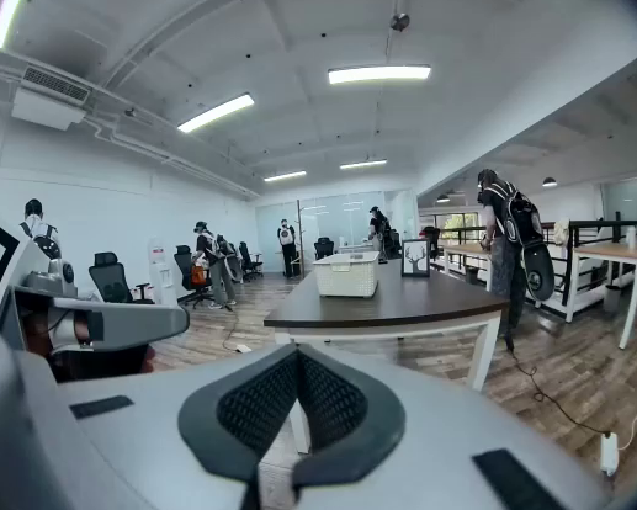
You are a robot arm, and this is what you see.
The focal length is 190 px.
Depth comparison between the spot at 302,178 and the spot at 435,253: which is farther?
the spot at 302,178
Is the distance from the camera to the spot at 186,338 smaller than the distance from the camera to the spot at 185,205? (Y/N)
Y
Distance of the spot at 298,143 from the lens (cm)?
473 cm
Pick the farther one: the spot at 339,313 or the spot at 327,184.
the spot at 327,184
If you measured straight from the spot at 185,205 to the spot at 298,143 with a ruler, what would you get (cm)?
338 cm
